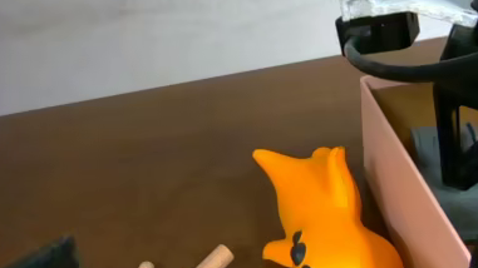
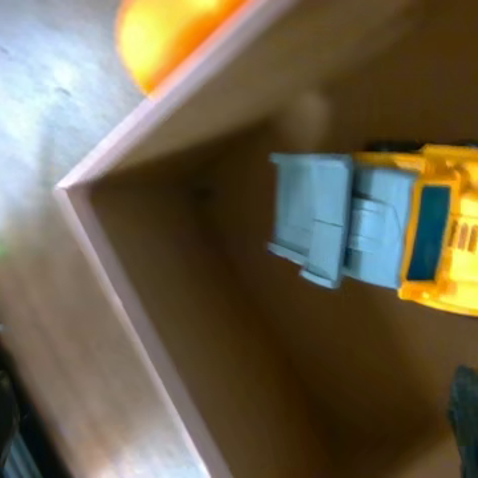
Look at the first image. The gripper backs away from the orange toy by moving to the left.
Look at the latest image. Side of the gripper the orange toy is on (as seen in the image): left
